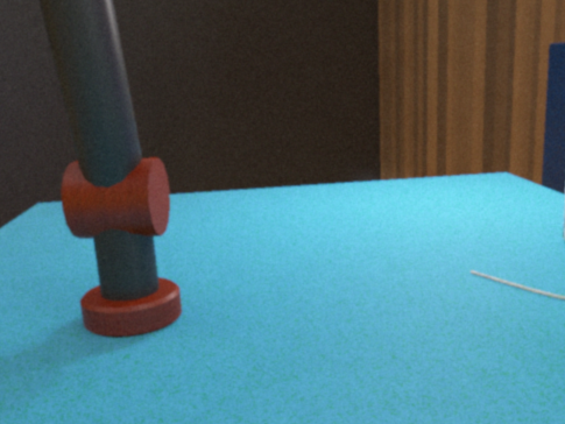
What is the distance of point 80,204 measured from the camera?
66.9cm

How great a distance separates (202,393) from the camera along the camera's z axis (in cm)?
55.7

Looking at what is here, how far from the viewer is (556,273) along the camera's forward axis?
81.6 cm

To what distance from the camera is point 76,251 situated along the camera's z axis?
1.053 meters

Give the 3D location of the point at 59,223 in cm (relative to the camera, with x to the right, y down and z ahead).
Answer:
(-44.6, 2.3, 126.9)

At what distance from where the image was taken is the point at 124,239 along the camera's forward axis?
0.686m

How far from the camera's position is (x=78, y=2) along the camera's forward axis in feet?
1.934

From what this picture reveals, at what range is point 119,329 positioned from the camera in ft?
2.239

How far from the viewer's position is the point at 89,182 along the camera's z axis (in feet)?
2.203

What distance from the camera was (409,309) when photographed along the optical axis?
72.3cm
